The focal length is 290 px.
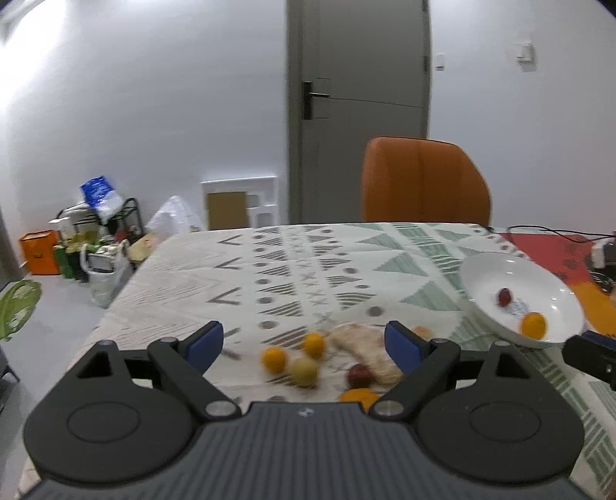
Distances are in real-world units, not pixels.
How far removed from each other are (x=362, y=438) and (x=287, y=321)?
0.27 metres

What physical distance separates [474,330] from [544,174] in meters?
0.95

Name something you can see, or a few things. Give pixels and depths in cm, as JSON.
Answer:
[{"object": "bench", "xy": [293, 269], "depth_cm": 41.5}, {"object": "orange fruit", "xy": [533, 325], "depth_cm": 24.4}, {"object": "white plate", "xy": [481, 269], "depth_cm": 36.8}]

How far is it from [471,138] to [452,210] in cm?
69.5

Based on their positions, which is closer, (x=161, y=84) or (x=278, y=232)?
(x=278, y=232)

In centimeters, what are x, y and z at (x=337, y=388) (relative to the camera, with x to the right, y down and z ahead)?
(2.9, 12.0, 24.2)

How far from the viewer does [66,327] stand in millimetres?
1206

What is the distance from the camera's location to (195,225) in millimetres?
1574

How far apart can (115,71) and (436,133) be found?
80.56 inches

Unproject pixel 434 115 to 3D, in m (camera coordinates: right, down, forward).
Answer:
(0.798, -0.878, 1.487)

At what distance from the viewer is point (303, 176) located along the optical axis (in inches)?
66.59

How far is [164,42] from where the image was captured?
117.4 cm

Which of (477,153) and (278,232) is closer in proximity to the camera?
(278,232)

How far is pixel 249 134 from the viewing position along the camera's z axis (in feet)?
5.05

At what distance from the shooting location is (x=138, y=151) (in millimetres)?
1478

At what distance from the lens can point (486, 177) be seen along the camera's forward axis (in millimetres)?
1143

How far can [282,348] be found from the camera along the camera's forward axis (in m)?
0.26

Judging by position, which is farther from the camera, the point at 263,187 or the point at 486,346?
the point at 263,187
